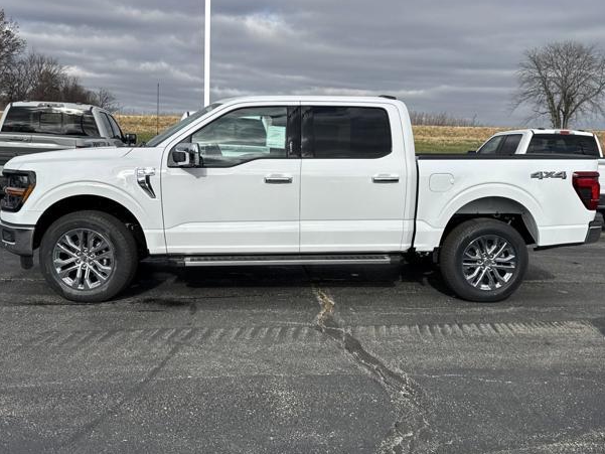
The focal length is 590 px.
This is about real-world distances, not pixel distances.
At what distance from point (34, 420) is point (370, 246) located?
11.4 feet

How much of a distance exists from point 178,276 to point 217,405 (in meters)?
3.51

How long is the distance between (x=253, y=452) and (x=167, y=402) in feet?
2.71

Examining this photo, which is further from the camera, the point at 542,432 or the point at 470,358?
the point at 470,358

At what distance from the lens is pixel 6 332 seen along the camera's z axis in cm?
492

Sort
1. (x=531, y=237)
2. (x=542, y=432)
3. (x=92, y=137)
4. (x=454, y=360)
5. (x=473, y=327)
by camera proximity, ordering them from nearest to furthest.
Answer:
(x=542, y=432) → (x=454, y=360) → (x=473, y=327) → (x=531, y=237) → (x=92, y=137)

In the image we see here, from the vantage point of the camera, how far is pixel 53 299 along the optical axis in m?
5.93

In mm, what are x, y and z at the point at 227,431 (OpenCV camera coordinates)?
(-434, 1175, 3362)

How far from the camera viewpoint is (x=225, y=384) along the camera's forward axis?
4.00 meters

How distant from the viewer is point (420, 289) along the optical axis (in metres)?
6.62

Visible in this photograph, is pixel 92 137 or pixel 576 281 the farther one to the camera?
pixel 92 137

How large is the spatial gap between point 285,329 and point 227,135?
196cm

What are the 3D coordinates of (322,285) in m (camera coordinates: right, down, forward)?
(0.23, 0.66, 6.66)

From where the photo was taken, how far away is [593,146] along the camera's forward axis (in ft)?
37.8

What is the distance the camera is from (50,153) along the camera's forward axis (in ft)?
19.0

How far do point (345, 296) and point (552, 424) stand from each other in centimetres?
295

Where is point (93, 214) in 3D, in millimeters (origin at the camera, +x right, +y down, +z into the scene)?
(-2024, -117, 5667)

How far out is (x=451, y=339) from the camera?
497 centimetres

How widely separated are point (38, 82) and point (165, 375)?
6740cm

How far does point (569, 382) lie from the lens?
13.5ft

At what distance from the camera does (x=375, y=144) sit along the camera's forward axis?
5867 millimetres

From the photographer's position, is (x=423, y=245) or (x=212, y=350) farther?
(x=423, y=245)

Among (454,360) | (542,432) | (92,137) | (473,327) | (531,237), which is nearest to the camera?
(542,432)
